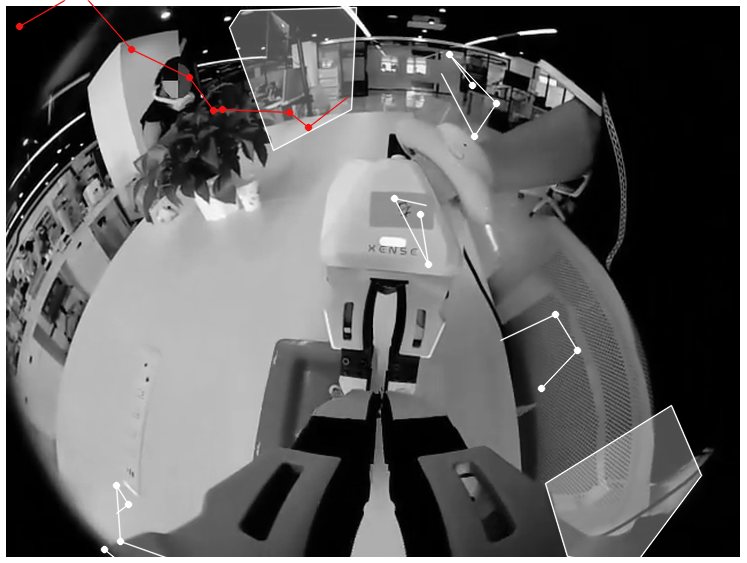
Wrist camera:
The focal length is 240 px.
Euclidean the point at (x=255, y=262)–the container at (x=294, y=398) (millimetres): 276
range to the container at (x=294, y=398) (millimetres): 267
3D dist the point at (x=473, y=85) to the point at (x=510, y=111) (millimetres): 996
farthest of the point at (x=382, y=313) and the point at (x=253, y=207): point at (x=253, y=207)
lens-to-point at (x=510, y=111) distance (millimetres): 3409
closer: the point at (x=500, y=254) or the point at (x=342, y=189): point at (x=342, y=189)
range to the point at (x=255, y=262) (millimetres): 426
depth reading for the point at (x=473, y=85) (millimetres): 3595
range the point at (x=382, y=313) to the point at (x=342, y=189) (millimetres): 267
